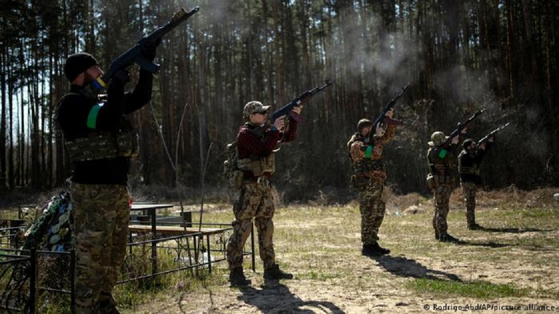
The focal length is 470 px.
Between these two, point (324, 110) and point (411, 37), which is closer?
point (411, 37)

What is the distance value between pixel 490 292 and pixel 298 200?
1874 centimetres

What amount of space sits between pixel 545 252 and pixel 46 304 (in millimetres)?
7534

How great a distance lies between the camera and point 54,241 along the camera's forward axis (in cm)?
580

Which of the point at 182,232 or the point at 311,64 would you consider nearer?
the point at 182,232

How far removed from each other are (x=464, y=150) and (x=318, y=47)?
22717 mm

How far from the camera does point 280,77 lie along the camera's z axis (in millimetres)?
29047

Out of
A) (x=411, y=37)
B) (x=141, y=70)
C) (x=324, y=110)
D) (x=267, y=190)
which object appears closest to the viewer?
(x=141, y=70)

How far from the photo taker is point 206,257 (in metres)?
7.89

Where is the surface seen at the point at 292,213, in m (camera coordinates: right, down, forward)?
(0.52, 2.20, 18.14)

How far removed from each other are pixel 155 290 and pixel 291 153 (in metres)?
23.6

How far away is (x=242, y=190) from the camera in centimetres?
643

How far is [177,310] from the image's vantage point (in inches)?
204

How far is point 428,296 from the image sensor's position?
213 inches

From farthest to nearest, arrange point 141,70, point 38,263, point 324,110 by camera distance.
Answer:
point 324,110 > point 38,263 > point 141,70

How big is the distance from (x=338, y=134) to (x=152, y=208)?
23009mm

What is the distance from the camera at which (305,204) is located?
73.1 feet

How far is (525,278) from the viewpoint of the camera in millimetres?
6125

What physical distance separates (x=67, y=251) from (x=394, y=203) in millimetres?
14983

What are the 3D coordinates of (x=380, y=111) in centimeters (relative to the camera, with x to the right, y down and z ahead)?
(621, -278, 2898)

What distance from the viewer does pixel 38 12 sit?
86.3ft

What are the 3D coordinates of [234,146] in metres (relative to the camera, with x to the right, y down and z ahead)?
(-0.64, -0.15, 6.69)
